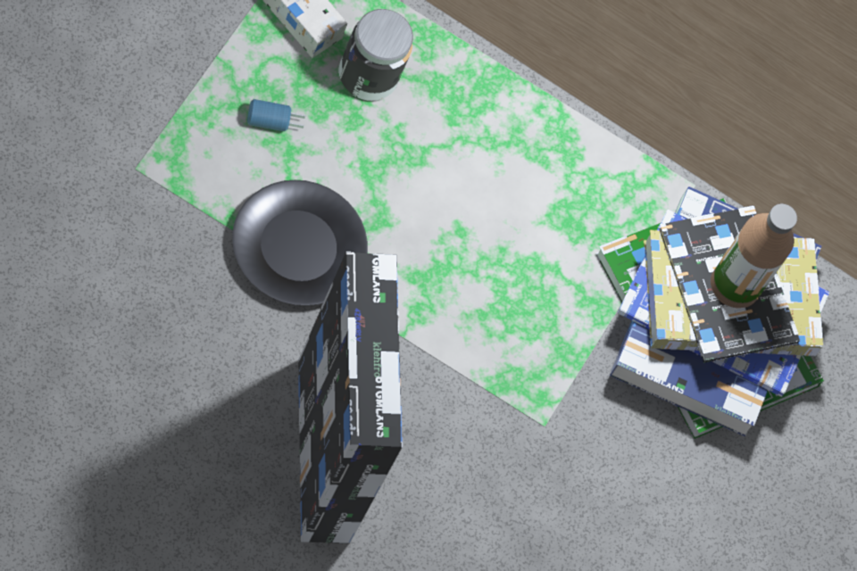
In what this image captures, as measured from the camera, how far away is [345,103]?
4.024 meters

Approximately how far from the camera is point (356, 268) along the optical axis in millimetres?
3608

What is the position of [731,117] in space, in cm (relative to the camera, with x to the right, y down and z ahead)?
(45.1, -25.0, 513.7)

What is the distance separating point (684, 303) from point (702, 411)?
0.128 meters

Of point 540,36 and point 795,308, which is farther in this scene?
point 540,36

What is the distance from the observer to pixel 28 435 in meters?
3.784

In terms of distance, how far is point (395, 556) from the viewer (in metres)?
3.814

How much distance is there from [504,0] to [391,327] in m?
1.626

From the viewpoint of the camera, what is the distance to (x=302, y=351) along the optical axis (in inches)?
151.95

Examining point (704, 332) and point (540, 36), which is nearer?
point (704, 332)

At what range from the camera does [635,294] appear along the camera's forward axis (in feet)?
12.881

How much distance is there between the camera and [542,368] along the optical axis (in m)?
3.940

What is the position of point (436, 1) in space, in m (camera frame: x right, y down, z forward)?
(0.013, -0.421, 5.114)

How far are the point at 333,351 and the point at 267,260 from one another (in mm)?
293

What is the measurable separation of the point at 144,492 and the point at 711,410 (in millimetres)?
652

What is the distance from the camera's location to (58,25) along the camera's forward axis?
3991 millimetres
